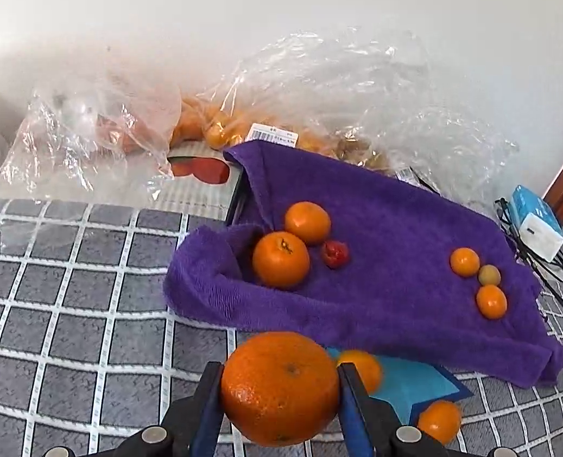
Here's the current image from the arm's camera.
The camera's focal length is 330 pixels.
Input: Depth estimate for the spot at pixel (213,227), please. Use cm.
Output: about 28.1 cm
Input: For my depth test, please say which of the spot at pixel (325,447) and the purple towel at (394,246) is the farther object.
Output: the purple towel at (394,246)
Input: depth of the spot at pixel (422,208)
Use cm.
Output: about 37.9 cm
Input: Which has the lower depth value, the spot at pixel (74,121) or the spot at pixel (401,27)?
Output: the spot at pixel (74,121)
